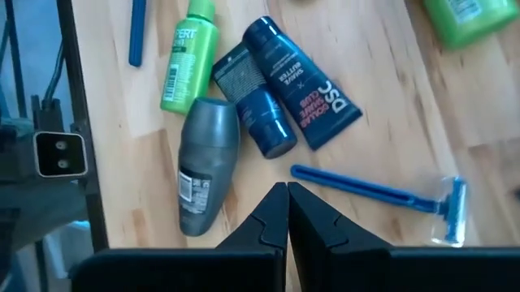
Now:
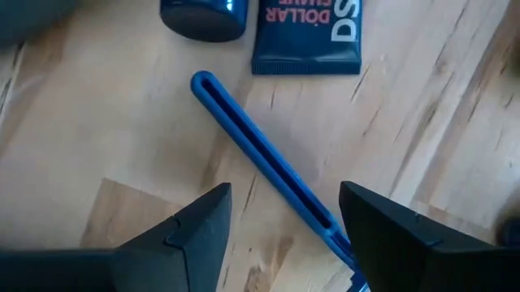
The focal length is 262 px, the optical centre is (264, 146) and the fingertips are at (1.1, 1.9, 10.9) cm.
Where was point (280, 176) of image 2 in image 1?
[362, 189]
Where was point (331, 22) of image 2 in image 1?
[330, 106]
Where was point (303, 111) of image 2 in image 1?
[349, 150]
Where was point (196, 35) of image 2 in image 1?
[281, 154]
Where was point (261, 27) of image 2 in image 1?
[303, 130]
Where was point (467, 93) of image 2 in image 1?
[430, 77]
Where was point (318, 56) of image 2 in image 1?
[337, 122]
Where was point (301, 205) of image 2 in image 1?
[385, 197]
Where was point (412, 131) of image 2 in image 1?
[416, 117]
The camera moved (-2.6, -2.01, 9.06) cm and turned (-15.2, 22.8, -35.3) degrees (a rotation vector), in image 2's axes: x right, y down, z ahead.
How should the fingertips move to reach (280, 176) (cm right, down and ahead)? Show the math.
Same point in image 1: (362, 189)
Lens distortion: small
Corrected for the turn = (362, 189) rotated by (15.2, -22.8, 35.3) degrees = (239, 137)
Parallax in x = 239 - 280 = -41 px
Pixels from centre = 239 - 264 = -25 px
Depth = (focal length * move right - pixels from centre * move ahead) / parallax = (262 * (-2.6) - (-25) * 9.06) / (-41) = (-681.2 - (-226.5)) / (-41) = -454.7 / (-41) = 11.1 cm
Right of the camera = (x - centre x) * depth / focal length = (280 - 264) * 11.1 / 262 = 0.7 cm
Down from the camera = (y - centre y) * depth / focal length = (176 - 146) * 11.1 / 262 = 1.3 cm
From the fingertips = (right, down, depth) - fingertips = (0.7, 1.3, 11.1) - (1.1, 1.9, 10.9) = (-0.4, -0.6, 0.2) cm
Between the fingers? yes
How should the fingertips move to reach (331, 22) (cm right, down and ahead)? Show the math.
Same point in image 1: (330, 106)
Lens distortion: small
Corrected for the turn = (330, 106) rotated by (15.2, -22.8, 35.3) degrees = (264, 53)
Parallax in x = 264 - 331 = -67 px
Pixels from centre = 264 - 264 = 0 px
Depth = (focal length * move right - pixels from centre * move ahead) / parallax = (262 * (-2.6) - 0 * 9.06) / (-67) = (-681.2 - 0) / (-67) = -681.2 / (-67) = 10.2 cm
Right of the camera = (x - centre x) * depth / focal length = (331 - 264) * 10.2 / 262 = 2.6 cm
Down from the camera = (y - centre y) * depth / focal length = (22 - 146) * 10.2 / 262 = -4.8 cm
From the fingertips = (right, down, depth) - fingertips = (2.6, -4.8, 10.2) - (1.1, 1.9, 10.9) = (1.5, -6.7, -0.7) cm
Between the fingers? no
